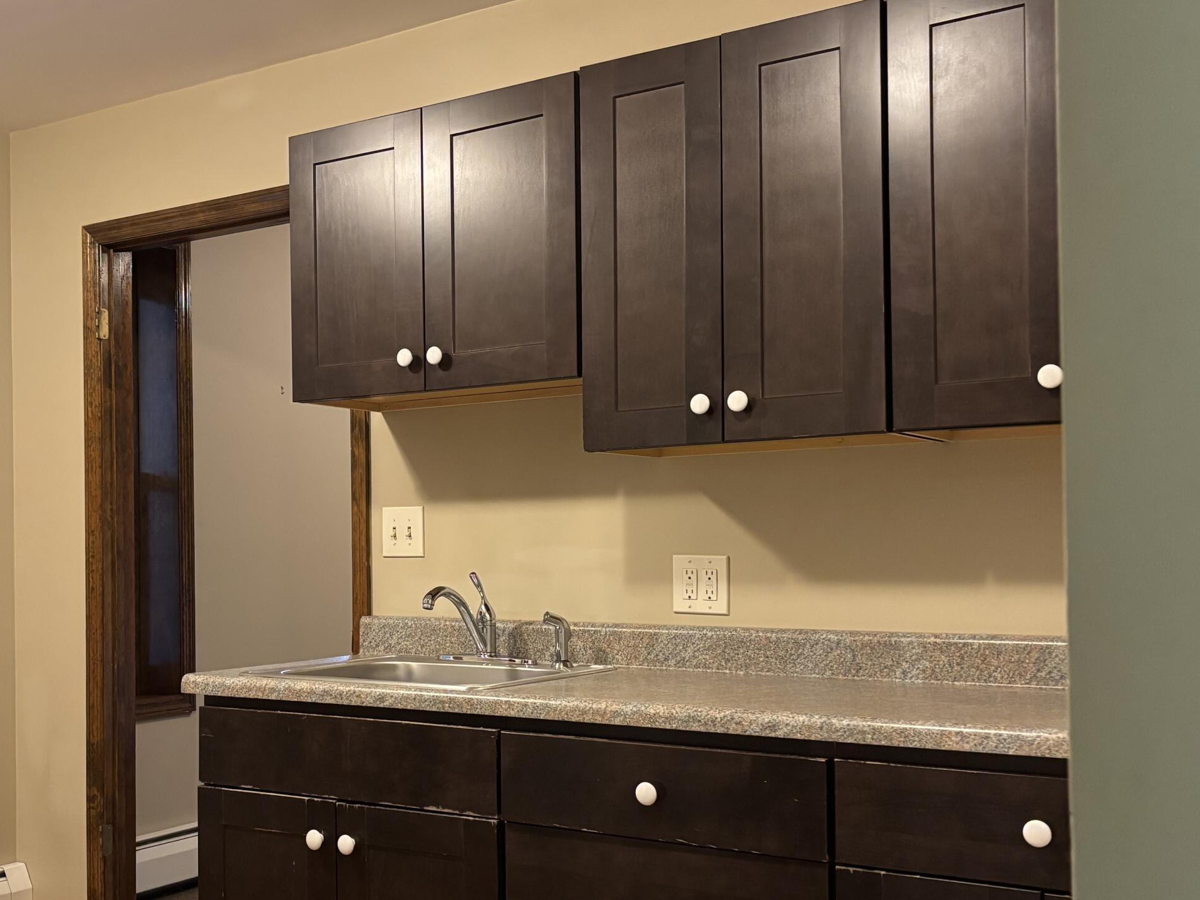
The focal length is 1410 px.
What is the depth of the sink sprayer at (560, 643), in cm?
305.3
